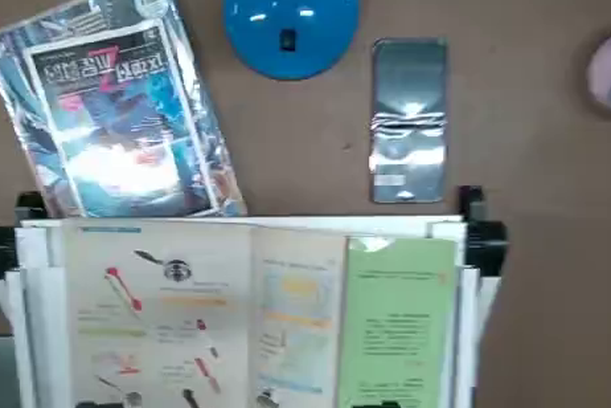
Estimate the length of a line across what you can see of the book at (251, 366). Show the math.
Real size ≈ 33.0 cm
Edge pixels: (67, 352), (439, 381)
Size in pixels = √((439 − 67)² + (381 − 352)²) = 373 px
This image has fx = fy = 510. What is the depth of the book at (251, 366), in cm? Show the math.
Depth = focal length × real size ÷ size in pixels = 510 × 33.0 ÷ 373 = 45.1 cm
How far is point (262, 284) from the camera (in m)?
0.434
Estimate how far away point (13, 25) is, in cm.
53.6
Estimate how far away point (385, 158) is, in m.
0.539
